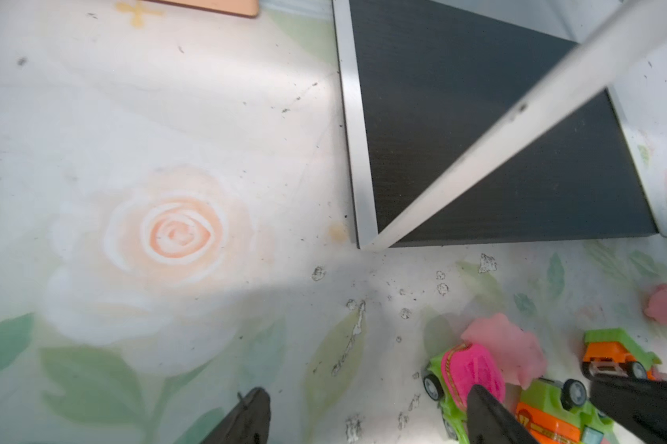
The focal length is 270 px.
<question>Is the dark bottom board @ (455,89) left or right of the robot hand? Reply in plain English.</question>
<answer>Relative to the end effector, the dark bottom board @ (455,89) falls on the right.</answer>
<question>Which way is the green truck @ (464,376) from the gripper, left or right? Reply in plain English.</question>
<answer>To reach the green truck @ (464,376), the hand has to go right.</answer>
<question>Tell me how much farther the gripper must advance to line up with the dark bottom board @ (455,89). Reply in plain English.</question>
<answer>In the pointing direction, the distance still to close between the jaws and the dark bottom board @ (455,89) is 16.7 centimeters.</answer>
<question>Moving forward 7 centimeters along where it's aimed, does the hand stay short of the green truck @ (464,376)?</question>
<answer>no</answer>
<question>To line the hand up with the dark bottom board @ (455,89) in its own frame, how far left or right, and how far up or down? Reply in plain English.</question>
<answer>Aligning the claw with the dark bottom board @ (455,89) in the gripper's own frame takes 6.8 centimeters right and 9.3 centimeters up.</answer>
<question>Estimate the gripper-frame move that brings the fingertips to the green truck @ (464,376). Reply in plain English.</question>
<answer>The hand-frame displacement from the fingertips to the green truck @ (464,376) is 4.9 centimeters right, 3.0 centimeters down and 2.8 centimeters forward.</answer>
